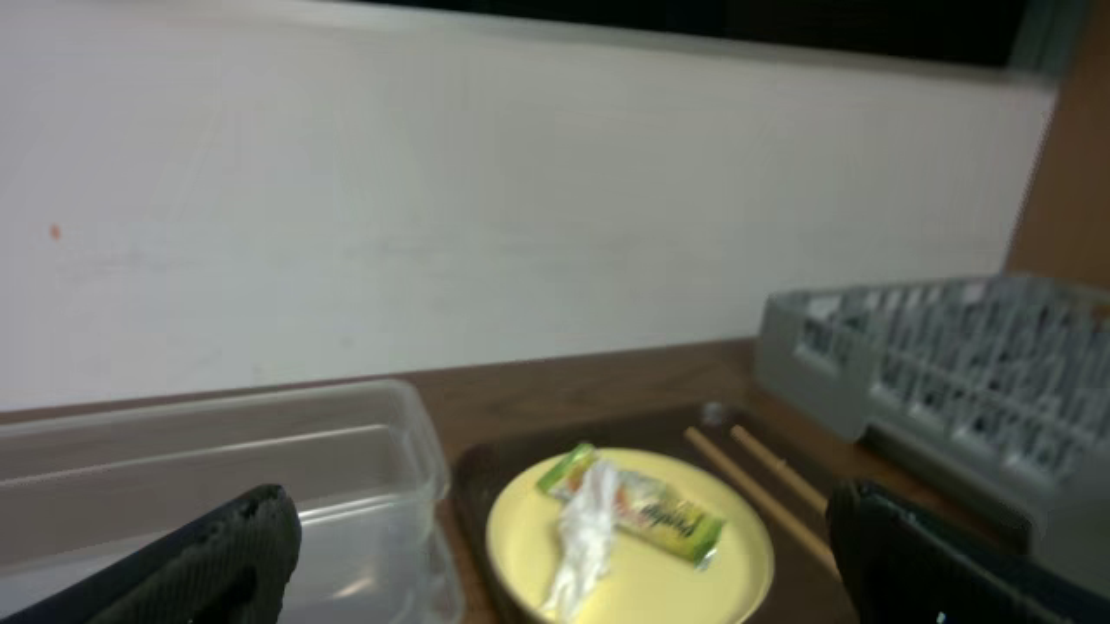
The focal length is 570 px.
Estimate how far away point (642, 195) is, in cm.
66.2
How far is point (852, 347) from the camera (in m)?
0.530
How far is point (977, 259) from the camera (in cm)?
90.1
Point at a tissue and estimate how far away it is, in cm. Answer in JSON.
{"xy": [587, 519], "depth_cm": 36.9}
